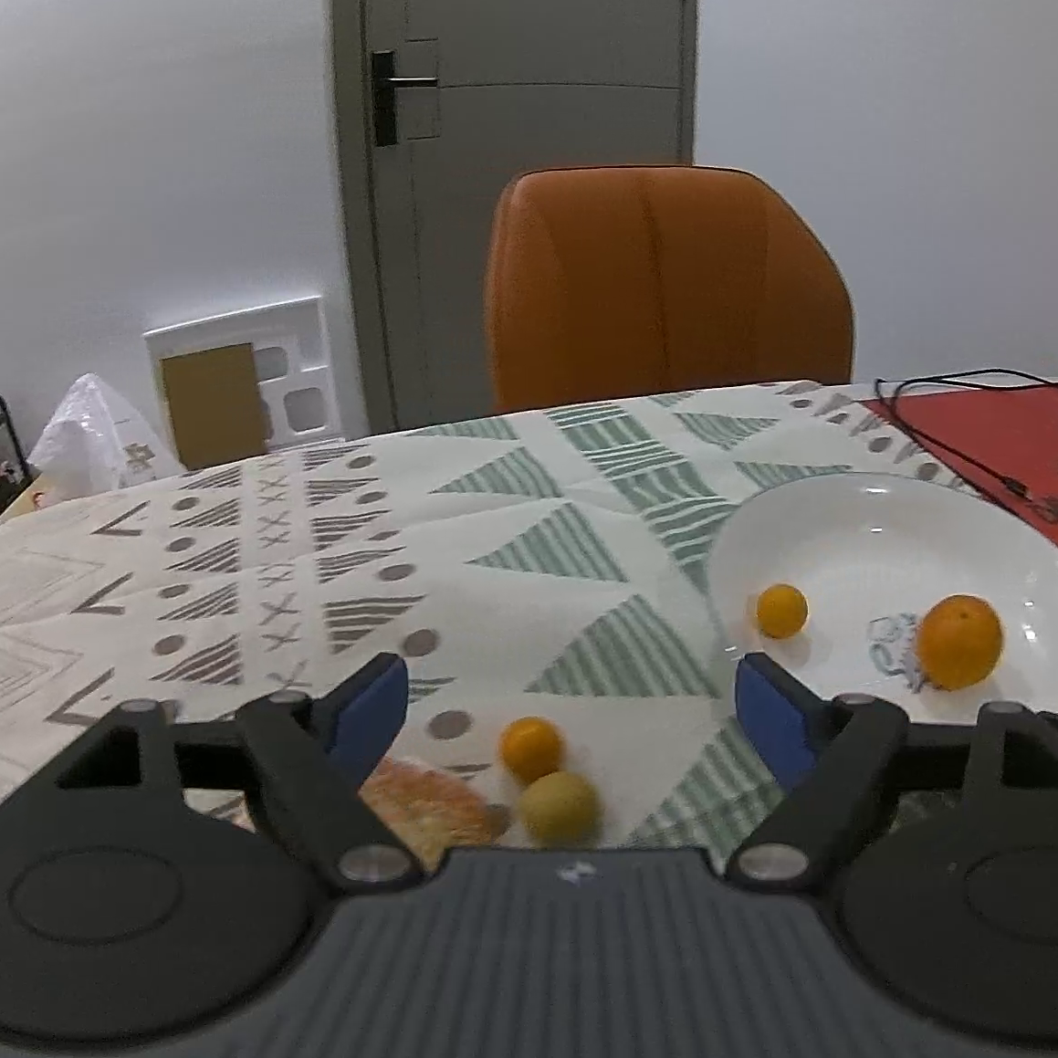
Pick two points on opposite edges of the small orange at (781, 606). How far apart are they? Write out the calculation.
Physical span ≈ 2.5 cm
Edges: (781, 584), (781, 640)
Span in pixels = 640 - 584 = 56 px
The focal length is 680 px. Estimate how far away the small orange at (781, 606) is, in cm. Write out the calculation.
Depth = focal length · physical span / span in pixels = 680 · 2.5 / 56 = 30.4 cm
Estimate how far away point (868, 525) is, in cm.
34.2
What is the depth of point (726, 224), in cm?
76.2
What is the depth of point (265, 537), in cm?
36.9
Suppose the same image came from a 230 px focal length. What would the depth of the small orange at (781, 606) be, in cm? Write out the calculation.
Depth = focal length · physical span / span in pixels = 230 · 2.5 / 56 = 10.3 cm
